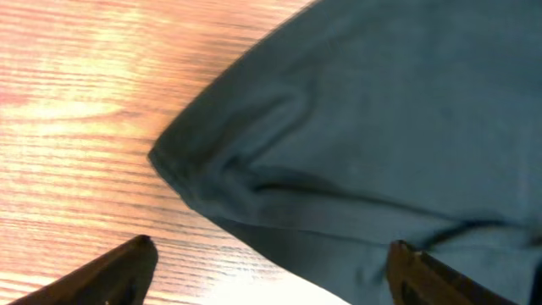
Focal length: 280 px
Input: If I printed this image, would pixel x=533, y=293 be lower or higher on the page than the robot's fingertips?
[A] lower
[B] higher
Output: A
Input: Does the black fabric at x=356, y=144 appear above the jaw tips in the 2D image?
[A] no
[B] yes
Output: B
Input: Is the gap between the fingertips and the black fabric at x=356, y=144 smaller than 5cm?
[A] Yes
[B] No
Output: B
